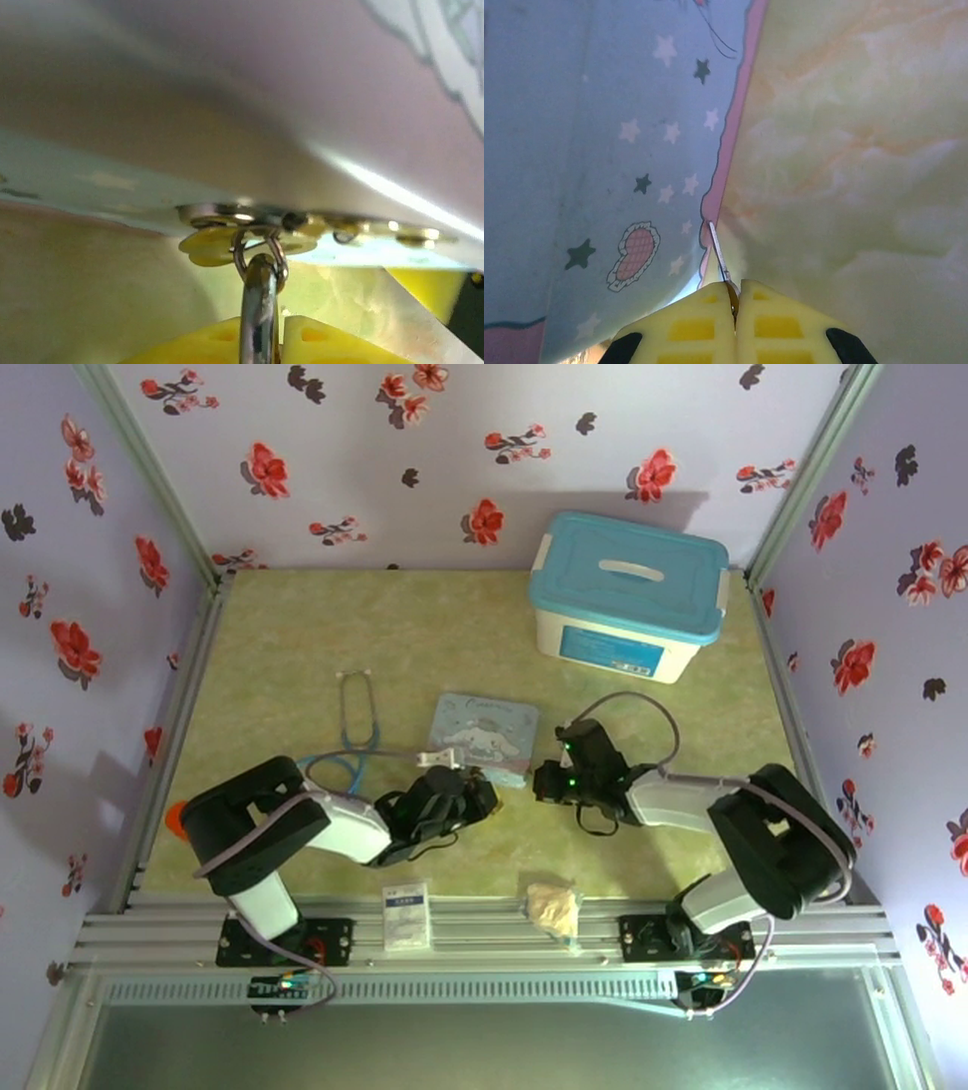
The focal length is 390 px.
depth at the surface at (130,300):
89 millimeters.
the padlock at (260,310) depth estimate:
71 millimeters.
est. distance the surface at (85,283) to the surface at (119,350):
17 millimeters.
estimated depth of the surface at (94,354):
82 millimeters.
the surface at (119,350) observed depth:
86 millimeters.
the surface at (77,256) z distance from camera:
82 millimeters.
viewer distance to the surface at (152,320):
92 millimeters.
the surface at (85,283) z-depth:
83 millimeters.
